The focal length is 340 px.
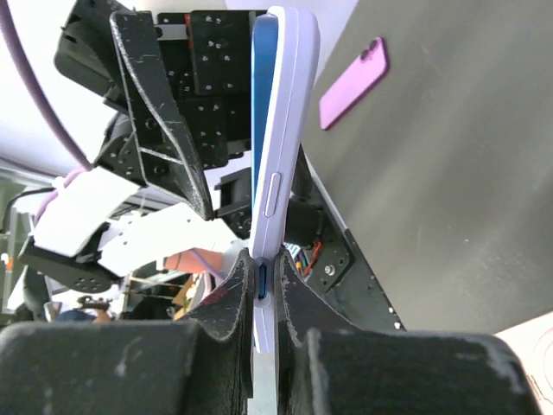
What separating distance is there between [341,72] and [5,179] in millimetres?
701

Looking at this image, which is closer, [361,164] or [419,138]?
[419,138]

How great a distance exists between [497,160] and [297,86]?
25.7cm

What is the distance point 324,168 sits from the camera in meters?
0.530

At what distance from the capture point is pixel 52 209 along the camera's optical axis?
394 millimetres

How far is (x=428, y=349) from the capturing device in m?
0.033

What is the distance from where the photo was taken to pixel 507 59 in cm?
29.6

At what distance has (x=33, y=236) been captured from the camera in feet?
1.384

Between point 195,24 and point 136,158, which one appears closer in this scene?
point 195,24

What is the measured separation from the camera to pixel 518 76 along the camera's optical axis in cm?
28.4

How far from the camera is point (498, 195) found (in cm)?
27.5

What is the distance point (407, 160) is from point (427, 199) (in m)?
0.058

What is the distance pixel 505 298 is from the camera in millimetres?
253

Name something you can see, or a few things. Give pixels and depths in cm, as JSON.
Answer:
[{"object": "phone", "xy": [276, 130], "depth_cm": 10.6}]

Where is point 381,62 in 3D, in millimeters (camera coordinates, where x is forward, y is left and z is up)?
(448, -140, 197)

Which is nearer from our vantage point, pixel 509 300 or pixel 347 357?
pixel 347 357

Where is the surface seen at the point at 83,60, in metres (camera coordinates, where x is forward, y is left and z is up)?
(0.255, 0.147, 0.114)

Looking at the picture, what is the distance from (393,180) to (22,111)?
66.8 centimetres
